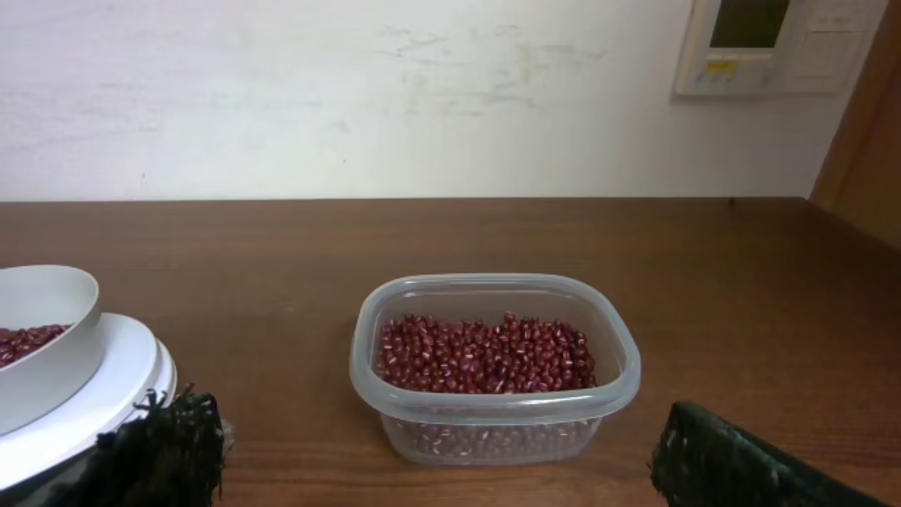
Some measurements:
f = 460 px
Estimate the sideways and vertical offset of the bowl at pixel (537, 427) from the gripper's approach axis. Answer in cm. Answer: 4.8 centimetres to the right / 11.7 centimetres down.
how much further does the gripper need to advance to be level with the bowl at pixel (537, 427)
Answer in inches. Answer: 4.5 inches.
